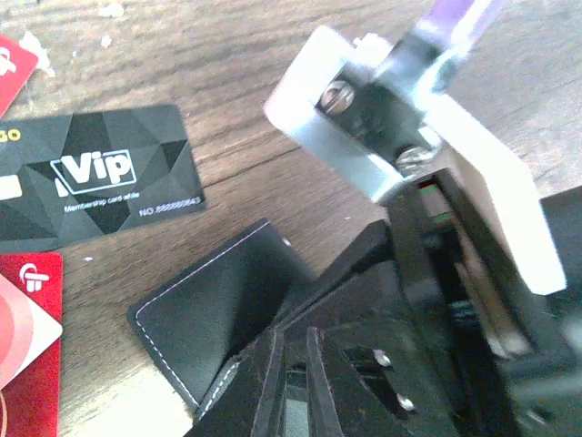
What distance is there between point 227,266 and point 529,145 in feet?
0.897

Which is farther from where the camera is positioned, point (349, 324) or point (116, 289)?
point (116, 289)

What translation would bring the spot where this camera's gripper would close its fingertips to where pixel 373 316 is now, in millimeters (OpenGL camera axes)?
(21, 9, -3)

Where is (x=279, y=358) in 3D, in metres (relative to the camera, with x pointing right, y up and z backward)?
(-0.003, -0.029, -0.076)

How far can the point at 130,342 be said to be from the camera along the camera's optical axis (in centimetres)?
14.8

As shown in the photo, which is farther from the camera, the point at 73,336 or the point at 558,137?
the point at 558,137

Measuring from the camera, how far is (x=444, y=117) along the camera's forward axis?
7.6cm

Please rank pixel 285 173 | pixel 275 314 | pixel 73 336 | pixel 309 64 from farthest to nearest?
1. pixel 285 173
2. pixel 275 314
3. pixel 73 336
4. pixel 309 64

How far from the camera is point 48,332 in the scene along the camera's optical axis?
13.4 cm

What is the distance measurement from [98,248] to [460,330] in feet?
0.453

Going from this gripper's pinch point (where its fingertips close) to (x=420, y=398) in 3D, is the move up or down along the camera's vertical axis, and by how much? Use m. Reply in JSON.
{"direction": "down", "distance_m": 0.019}

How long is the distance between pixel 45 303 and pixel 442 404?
0.145 metres

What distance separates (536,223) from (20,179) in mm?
174

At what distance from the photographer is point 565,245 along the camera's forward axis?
9.1 cm

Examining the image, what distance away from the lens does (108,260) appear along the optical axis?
149 millimetres

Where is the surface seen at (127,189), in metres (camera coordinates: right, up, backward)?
(-0.073, 0.014, -0.155)

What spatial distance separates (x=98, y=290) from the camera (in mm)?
146

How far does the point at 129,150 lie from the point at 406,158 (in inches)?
4.97

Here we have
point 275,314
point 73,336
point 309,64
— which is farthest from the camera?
point 275,314

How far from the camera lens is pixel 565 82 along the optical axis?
1.094 feet

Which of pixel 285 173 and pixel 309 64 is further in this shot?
pixel 285 173

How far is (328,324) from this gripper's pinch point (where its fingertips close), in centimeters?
1.9

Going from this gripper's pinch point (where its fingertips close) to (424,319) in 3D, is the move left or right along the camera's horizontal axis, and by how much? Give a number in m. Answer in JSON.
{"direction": "right", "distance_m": 0.033}

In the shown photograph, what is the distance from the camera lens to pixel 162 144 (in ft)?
0.541

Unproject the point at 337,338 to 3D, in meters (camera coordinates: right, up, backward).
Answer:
(0.013, -0.035, -0.108)

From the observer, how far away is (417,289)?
0.095 m

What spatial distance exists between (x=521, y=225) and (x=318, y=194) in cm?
12.6
